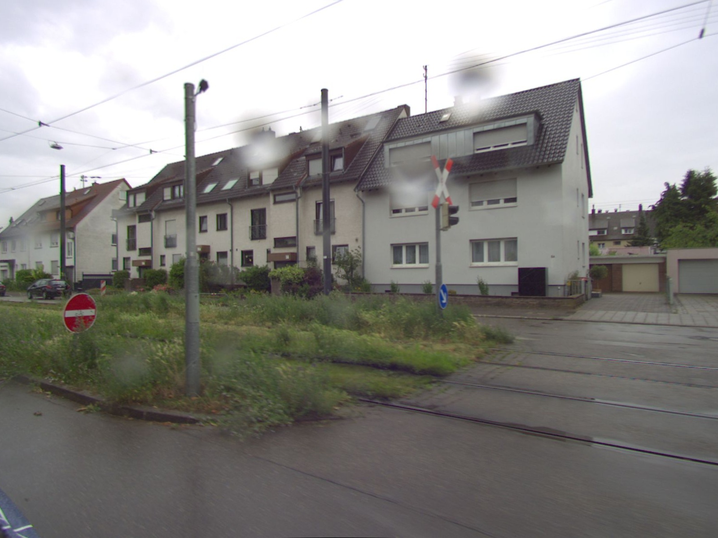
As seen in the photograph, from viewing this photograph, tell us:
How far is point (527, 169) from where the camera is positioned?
68.2 ft

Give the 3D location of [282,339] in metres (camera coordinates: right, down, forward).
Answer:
(-1.76, 1.57, 10.26)

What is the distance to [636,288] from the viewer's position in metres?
33.3

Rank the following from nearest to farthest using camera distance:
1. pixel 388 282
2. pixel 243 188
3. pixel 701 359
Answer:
pixel 701 359 → pixel 388 282 → pixel 243 188

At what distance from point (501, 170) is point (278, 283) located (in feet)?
43.2

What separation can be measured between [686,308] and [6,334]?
789 inches

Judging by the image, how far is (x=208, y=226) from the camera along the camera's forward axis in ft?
109

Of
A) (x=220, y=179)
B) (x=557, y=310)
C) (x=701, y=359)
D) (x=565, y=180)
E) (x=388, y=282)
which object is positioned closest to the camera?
(x=701, y=359)

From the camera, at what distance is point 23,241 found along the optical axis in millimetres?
51477

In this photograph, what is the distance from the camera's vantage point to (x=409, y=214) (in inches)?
964

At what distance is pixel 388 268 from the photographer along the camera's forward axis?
81.8 feet

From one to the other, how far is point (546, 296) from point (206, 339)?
15120 millimetres

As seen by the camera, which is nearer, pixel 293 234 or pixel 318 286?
pixel 318 286

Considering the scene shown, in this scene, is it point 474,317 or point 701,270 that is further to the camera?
point 701,270

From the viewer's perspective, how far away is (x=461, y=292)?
22.7m

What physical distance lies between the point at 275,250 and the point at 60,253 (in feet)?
103

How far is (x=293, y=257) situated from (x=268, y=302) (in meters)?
13.8

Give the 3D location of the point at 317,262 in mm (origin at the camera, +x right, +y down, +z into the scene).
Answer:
(-2570, -366, 27686)

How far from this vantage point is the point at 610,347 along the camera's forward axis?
875cm

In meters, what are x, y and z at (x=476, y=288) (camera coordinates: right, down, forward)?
(5.77, 0.91, 22.30)

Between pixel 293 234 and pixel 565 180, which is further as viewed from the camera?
pixel 293 234

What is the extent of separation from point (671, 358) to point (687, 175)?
6674 cm

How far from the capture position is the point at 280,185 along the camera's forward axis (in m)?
28.9
